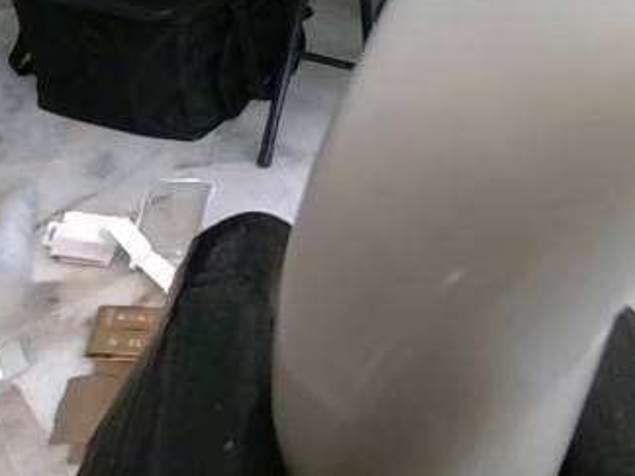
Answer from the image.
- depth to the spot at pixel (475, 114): 6.6 centimeters
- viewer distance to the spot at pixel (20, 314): 99.6 centimeters
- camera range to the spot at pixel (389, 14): 7.6 centimeters
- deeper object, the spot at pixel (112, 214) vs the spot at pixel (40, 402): the spot at pixel (112, 214)
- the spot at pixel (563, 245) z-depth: 6.7 centimeters
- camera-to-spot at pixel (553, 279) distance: 6.9 centimeters
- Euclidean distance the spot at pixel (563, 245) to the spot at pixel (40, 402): 92.2 centimeters
